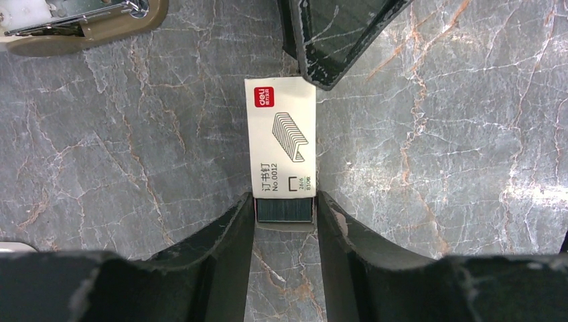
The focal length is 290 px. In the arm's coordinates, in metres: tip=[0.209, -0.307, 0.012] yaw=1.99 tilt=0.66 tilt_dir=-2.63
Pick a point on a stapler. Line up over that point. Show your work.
Stapler: at (48, 27)
Where the gripper would land: (284, 198)
Gap right in the image ~ -0.094 m
Gap up in the image ~ 0.080 m
Image right, in the arm's axes = (cos(yaw), sin(yaw)) = (cos(1.99), sin(1.99)) = (-0.407, 0.913)
Image up, in the arm's axes = (-sin(yaw), cos(yaw)) = (-0.913, -0.407)
Move = gap right * image right + gap up * image up = -0.094 * (-0.407, 0.913) + 0.080 * (-0.913, -0.407) = (-0.035, -0.118) m
Target = tip + move = (0.209, -0.307) + (-0.035, -0.118) = (0.174, -0.425) m
Distance to move = sqrt((-0.035)**2 + (-0.118)**2) = 0.123 m
Already lined up (within 0.02 m)? 0.123 >= 0.02, so no
